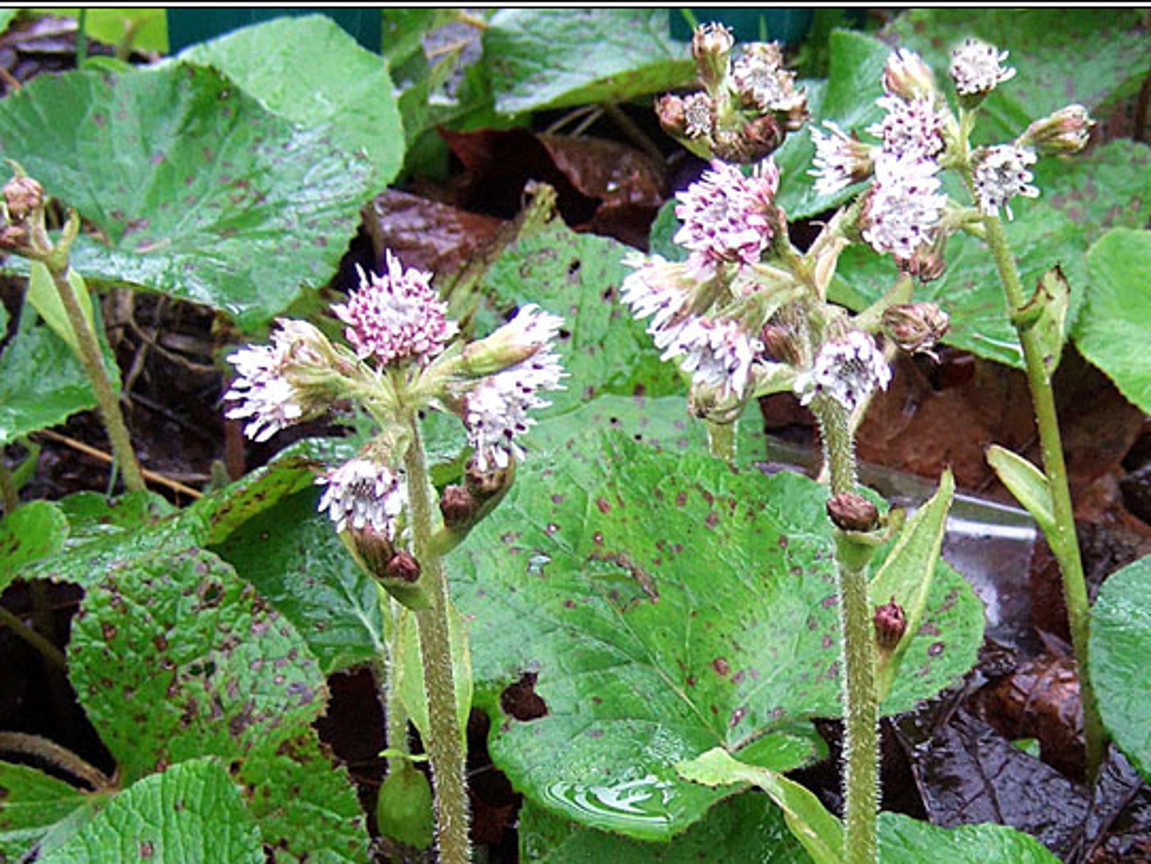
- Is the breadth of the heart-shaped leaf at pixel column 665, row 623 smaller than 11cm?
- Yes.
- How wide do my fingers need to spread to hold the clump of buds at pixel column 735, row 100?
- I'd say 2.3cm.
- If I'm looking through this camera, how far away is the pink and white flower cluster at pixel column 383, row 344?
- Depth: 30.5cm.
- What's the z-distance of the heart-shaped leaf at pixel column 665, row 623 from the camera?
- The depth is 37.3cm.
- How wide is the pink and white flower cluster at pixel column 383, row 344, so I know how far to open the claw?
- Close to 4.7cm.
- open gripper how much for the pale pink floret at pixel column 396, row 317?
- It measures about 1.7cm.
- Give me the range from the camera to the clump of buds at pixel column 735, row 100.
- About 36.0cm.
